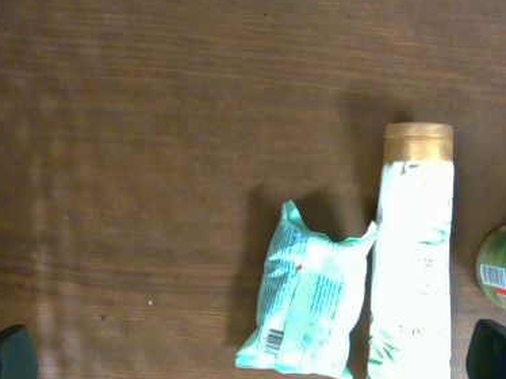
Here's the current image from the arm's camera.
(1) Which direction and how far sideways to align the fingertips with the packet near (311, 291)?
Solution: Right by 1.6 inches
(2) How much distance separates the camera from the packet near (311, 291)?
Solution: Approximately 12.2 inches
